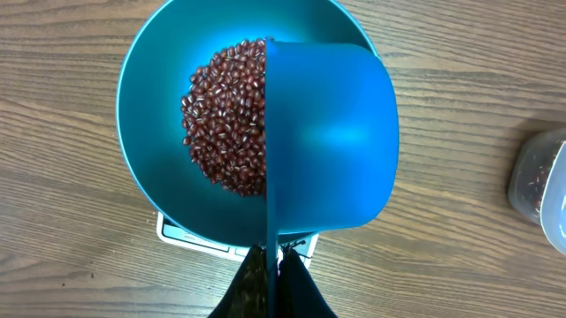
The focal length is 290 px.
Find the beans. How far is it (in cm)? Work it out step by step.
Location: (225, 124)
Edges: (223, 49), (223, 188)
Span in the image = 188 - 49 = 139 px
Real span ≈ 10.8 cm
Distance from the camera = focal length × real span / span in the image = 290 × 10.8 / 139 = 22.5 cm
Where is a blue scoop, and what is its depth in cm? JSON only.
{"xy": [332, 140], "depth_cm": 9.2}
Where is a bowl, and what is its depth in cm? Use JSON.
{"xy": [151, 168], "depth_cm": 19.3}
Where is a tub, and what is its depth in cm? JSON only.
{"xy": [539, 185], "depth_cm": 23.2}
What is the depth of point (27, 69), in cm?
27.4
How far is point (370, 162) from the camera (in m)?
0.094
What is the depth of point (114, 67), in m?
0.271
